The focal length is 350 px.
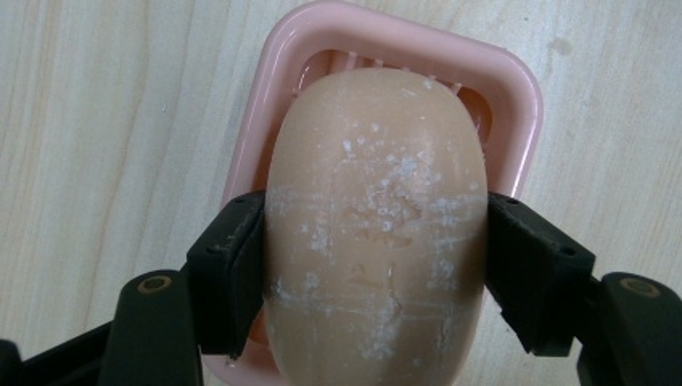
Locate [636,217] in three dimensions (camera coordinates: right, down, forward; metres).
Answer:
(0.115, 0.010, 0.135)

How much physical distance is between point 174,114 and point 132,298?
0.292 feet

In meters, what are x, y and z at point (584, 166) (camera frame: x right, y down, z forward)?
(0.094, -0.010, 0.133)

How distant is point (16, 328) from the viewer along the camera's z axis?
0.462 ft

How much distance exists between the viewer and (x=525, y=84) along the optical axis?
0.102 meters

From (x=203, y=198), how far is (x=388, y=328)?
92 millimetres

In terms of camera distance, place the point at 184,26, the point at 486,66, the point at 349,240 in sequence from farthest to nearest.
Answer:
the point at 184,26
the point at 486,66
the point at 349,240

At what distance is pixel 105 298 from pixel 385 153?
0.435 feet

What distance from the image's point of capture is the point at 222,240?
2.80 inches

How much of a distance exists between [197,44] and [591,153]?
0.155m

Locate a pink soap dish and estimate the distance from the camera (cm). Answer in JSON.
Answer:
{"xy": [515, 97], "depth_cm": 10.3}

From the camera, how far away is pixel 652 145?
0.435 feet

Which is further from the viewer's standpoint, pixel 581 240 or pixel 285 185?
pixel 581 240

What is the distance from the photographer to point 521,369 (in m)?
0.142

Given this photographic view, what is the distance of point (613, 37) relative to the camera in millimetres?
128

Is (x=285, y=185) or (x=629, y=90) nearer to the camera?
(x=285, y=185)

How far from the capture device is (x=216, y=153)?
0.437ft

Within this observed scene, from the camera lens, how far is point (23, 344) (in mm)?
142
